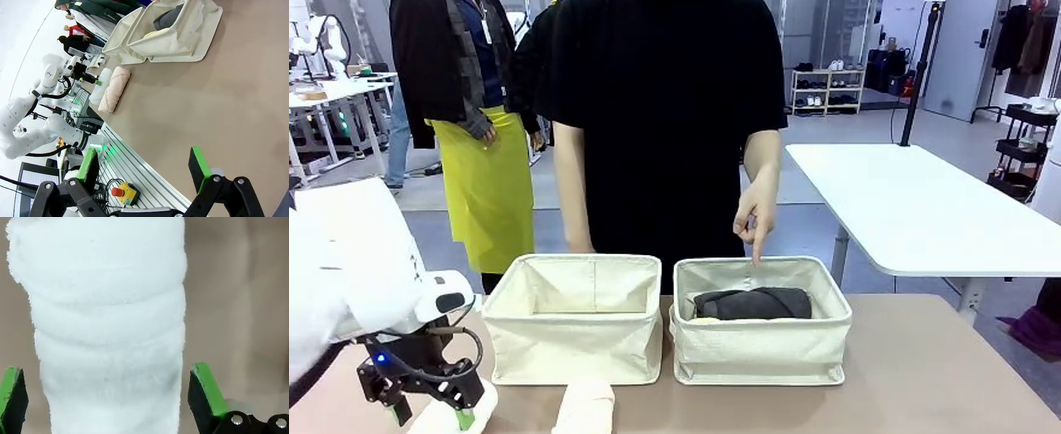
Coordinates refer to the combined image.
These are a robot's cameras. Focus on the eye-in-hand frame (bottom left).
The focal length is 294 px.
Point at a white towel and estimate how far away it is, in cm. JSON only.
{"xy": [105, 334], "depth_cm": 12.3}
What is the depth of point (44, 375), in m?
0.142
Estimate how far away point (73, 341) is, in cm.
12.6
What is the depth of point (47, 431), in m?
0.234
